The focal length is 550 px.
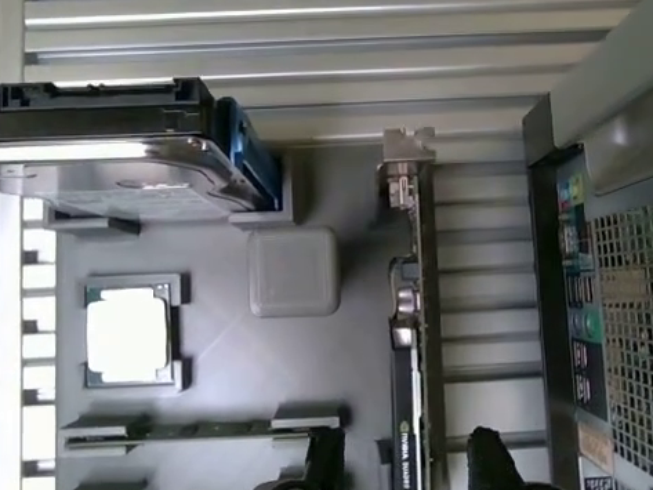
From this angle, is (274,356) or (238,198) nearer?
(238,198)

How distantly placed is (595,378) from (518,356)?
0.172ft

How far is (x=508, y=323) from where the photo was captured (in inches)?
12.25

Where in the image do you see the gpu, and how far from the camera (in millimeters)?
(416, 302), 234 millimeters

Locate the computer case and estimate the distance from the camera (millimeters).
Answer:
[652, 358], 210 millimeters

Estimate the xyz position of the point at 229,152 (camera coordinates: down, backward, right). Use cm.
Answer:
(-3.2, -18.9, -3.3)

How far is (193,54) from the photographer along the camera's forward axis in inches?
13.14

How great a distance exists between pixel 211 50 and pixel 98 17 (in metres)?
0.073

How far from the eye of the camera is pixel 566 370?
28.9 centimetres

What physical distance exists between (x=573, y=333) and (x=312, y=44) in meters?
0.226

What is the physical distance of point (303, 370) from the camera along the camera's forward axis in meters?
0.310

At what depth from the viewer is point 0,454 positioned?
0.322m

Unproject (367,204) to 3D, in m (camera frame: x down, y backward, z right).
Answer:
(-0.023, -0.316, 0.024)

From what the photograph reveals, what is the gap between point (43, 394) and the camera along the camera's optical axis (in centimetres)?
32.3

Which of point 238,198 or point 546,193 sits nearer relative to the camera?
point 238,198

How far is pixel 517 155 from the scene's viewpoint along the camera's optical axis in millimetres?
316

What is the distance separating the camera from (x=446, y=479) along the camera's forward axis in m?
0.299

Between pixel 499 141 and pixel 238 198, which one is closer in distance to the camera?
pixel 238 198

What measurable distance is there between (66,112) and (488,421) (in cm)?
26.3
